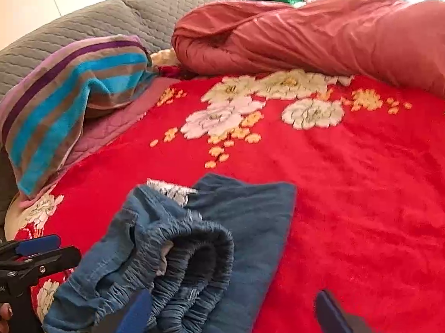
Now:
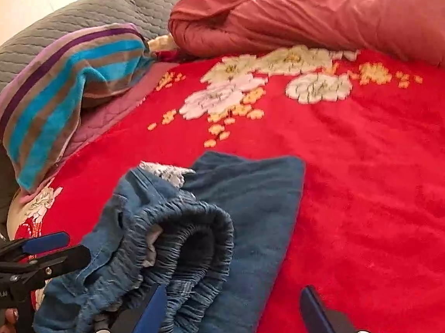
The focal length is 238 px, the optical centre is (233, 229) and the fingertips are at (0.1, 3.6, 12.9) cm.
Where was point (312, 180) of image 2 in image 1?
[302, 203]
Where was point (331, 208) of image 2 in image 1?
[318, 229]
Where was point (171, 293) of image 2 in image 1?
[178, 299]
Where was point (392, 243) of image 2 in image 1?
[371, 260]
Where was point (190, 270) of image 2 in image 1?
[195, 279]
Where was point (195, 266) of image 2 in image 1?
[200, 276]
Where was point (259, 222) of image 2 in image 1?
[256, 240]
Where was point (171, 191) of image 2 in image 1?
[178, 209]
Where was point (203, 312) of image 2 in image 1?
[206, 315]
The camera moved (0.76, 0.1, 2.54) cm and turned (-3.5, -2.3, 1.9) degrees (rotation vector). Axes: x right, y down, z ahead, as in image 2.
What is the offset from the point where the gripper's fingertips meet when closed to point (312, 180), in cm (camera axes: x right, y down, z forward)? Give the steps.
In image 1: (302, 203)
Lens distortion: small
Without the rotation = (302, 203) rotated by (3.5, 2.3, -1.9) degrees = (312, 185)
Shift in y = 185 - 180 = 5 px, too small to triangulate
Depth by eye: about 20.1 cm
Right of the camera: about 7.1 cm
Down from the camera: about -4.5 cm
From the fingertips = (right, down, depth) - fingertips = (7.1, -4.5, 20.1) - (0.1, 3.6, 12.9) = (7.0, -8.1, 7.2) cm
If I closed now, would that point be between the fingertips? no
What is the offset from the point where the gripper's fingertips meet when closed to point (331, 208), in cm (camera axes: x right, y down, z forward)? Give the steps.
In image 1: (318, 229)
Lens distortion: small
Without the rotation = (318, 229) rotated by (3.5, 2.3, -1.9) degrees = (329, 211)
Shift in y = 211 - 208 = 3 px, too small to triangulate
Depth by eye: about 17.6 cm
Right of the camera: about 7.8 cm
Down from the camera: about -1.7 cm
From the fingertips = (right, down, depth) - fingertips = (7.8, -1.7, 17.6) - (0.1, 3.6, 12.9) = (7.7, -5.3, 4.7) cm
If I closed now, would that point be between the fingertips? no
